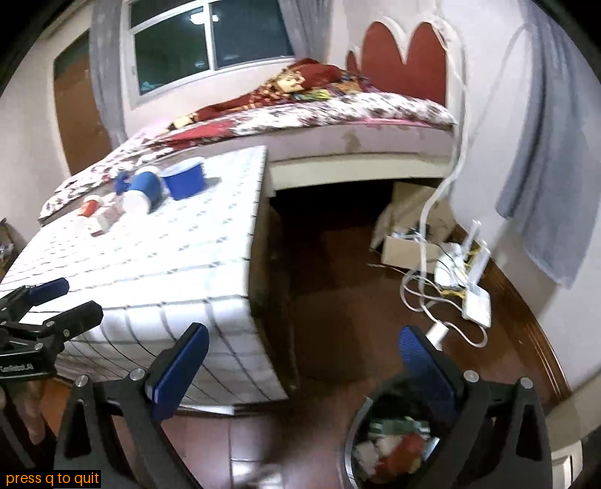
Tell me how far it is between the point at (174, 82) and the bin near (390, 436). 102.9 inches.
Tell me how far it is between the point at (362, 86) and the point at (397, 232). 39.4 inches.
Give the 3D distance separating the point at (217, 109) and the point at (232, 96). 18.5 inches.
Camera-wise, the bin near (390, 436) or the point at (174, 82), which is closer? The bin near (390, 436).
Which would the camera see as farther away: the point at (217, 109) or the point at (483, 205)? The point at (217, 109).
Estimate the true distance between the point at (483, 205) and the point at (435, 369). 34.7 inches.
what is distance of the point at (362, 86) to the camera 43.6 inches.
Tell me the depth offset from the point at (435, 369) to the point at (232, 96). 59.8 inches.
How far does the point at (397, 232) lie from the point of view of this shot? 34.0 inches.
